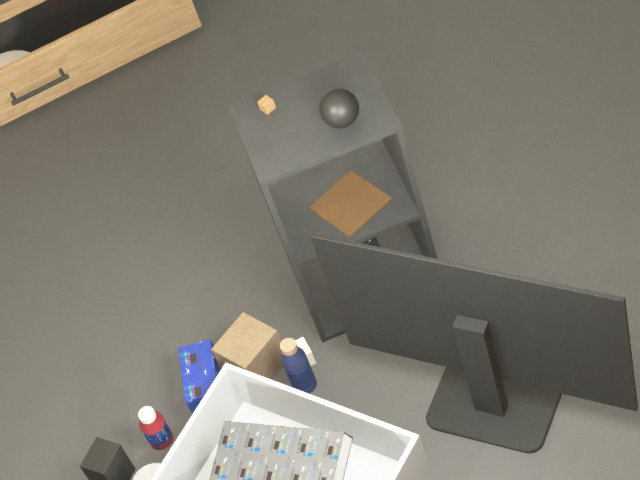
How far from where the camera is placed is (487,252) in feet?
10.023

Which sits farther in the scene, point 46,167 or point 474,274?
point 46,167

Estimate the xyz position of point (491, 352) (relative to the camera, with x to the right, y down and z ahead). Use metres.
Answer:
(0.289, 0.189, 2.672)

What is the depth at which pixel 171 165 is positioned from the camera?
3.372 metres

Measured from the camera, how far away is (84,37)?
3.469 m

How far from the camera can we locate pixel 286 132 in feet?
8.827

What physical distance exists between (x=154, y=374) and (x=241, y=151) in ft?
1.829

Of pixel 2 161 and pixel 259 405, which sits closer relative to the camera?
pixel 259 405

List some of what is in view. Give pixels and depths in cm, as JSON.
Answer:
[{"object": "box", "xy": [107, 462], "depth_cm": 284.3}]

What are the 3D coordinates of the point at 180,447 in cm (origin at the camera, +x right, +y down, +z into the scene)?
(-24.7, 36.7, 280.9)

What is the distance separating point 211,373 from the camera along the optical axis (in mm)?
2930

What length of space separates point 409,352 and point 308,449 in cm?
27.7

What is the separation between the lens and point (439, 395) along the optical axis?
287.4cm

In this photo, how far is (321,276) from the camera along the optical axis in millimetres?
3094

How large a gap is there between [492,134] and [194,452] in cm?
91.0

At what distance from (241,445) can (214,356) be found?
10.71 inches

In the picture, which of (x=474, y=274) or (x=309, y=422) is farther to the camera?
(x=309, y=422)

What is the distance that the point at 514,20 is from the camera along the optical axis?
3.408 metres
